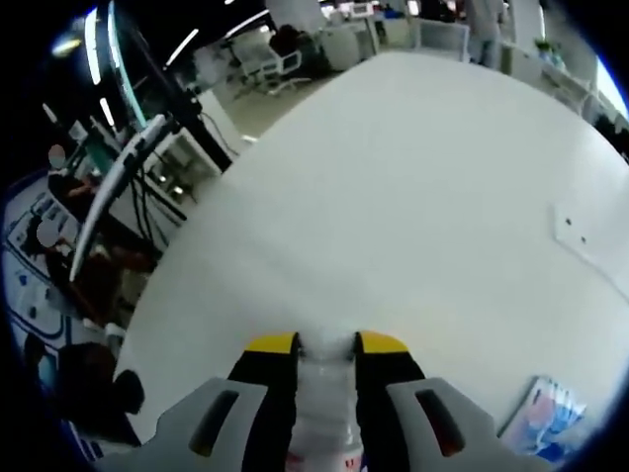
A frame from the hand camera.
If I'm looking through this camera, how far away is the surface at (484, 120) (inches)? 8.0 in.
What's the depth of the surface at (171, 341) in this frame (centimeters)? About 18.9 cm.
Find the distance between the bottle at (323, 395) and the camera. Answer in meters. 0.123 m from the camera.
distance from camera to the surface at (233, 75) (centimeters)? Around 318.2 cm.
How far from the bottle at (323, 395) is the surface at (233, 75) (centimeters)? I'd say 493.3 cm.
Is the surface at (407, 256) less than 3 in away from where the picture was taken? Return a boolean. false
